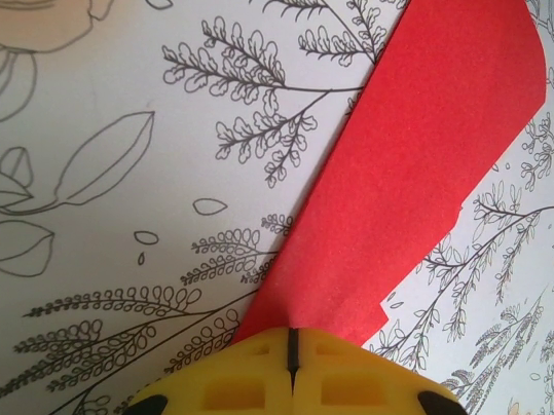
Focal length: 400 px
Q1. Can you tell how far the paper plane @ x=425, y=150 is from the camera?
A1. 0.111 meters

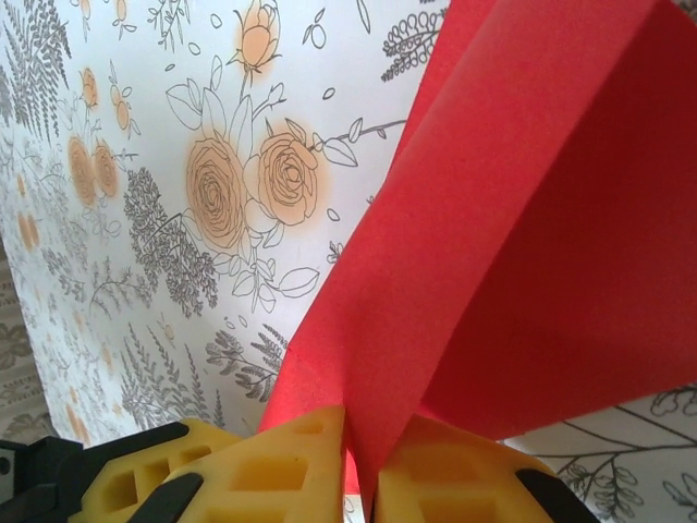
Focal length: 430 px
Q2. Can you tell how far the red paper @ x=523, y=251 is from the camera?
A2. 0.071 meters

